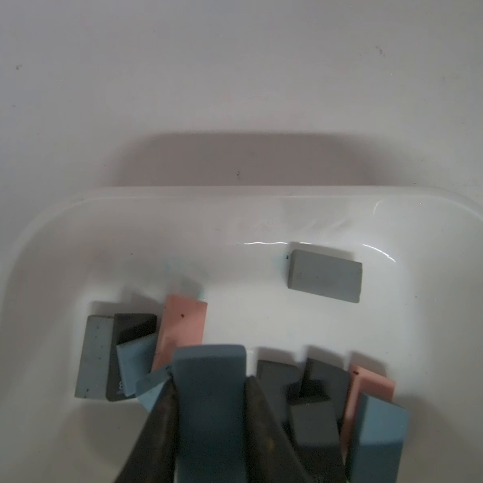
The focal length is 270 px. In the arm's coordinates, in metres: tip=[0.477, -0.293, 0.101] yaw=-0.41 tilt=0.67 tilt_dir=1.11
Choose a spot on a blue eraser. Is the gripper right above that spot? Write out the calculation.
Blue eraser: pixel (209, 417)
Where the gripper would land: (207, 389)
Error right in the picture: about 0.000 m
Error up in the picture: about -0.003 m
Picture right, in the arm's axes = (cos(yaw), sin(yaw)) = (cos(-0.41), sin(-0.41)) = (0.917, -0.399)
Picture up, in the arm's axes = (-sin(yaw), cos(yaw)) = (0.399, 0.917)
Move = error right * picture right + error up * picture up = 0.000 * (0.917, -0.399) + (-0.003) * (0.399, 0.917) = (-0.001, -0.003) m
New position = tip + move = (0.477, -0.293) + (-0.001, -0.003) = (0.476, -0.296) m
Length of the move = sqrt((-0.001)^2 + (-0.003)^2) = 0.003 m
Lined up (within 0.02 m)? 0.003 < 0.02, so yes
